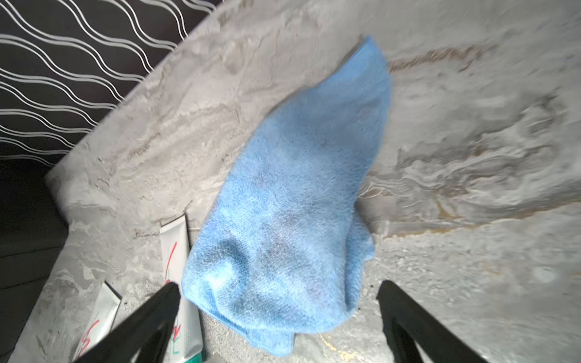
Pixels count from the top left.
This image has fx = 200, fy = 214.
Input: I'd like the distance from the camera to the cloth at (293,194). Round it.
Output: about 18 centimeters
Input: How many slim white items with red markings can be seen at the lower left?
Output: Two.
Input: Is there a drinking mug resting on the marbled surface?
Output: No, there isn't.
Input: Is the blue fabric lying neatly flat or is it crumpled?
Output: It is loosely crumpled, with uneven folds.
